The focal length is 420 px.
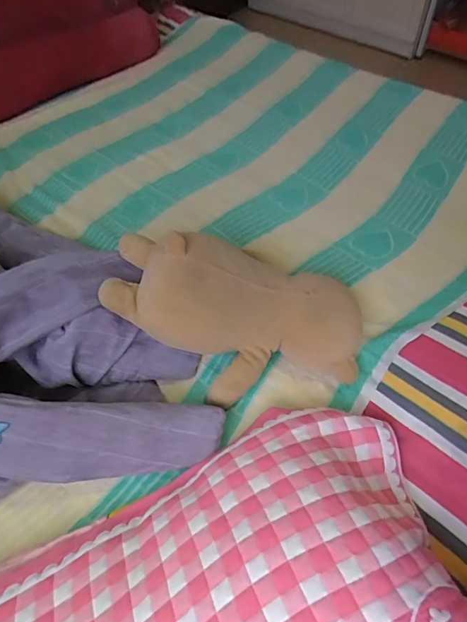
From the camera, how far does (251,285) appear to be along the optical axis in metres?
0.678

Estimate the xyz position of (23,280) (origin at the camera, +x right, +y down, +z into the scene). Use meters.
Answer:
(-0.310, -0.045, 0.612)

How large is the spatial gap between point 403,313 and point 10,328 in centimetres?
69.9

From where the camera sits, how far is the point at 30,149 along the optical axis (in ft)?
3.896

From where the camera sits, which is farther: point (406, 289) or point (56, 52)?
point (56, 52)

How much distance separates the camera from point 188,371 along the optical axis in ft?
2.405

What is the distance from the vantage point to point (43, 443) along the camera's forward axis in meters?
0.568

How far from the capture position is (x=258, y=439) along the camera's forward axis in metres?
0.588

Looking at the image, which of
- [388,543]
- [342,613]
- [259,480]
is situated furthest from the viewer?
[259,480]

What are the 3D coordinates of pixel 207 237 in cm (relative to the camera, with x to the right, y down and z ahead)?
(-4.4, -12.3, 69.5)

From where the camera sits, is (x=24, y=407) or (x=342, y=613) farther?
(x=24, y=407)

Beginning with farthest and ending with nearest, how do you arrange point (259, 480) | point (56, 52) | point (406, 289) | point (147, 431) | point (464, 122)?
point (56, 52), point (464, 122), point (406, 289), point (147, 431), point (259, 480)

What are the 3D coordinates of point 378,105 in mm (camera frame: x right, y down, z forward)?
(407, -578, 1174)

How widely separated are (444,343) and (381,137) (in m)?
0.636

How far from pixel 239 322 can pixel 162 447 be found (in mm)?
218

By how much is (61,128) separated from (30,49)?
0.824 feet

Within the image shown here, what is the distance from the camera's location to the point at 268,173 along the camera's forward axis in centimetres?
111.6

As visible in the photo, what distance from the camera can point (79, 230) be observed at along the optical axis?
99.9cm

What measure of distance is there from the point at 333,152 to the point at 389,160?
0.585 ft

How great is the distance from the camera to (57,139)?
4.005ft

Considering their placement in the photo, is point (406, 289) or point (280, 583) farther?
point (406, 289)

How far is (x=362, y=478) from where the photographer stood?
0.571 meters

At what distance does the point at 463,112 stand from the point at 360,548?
1154 mm
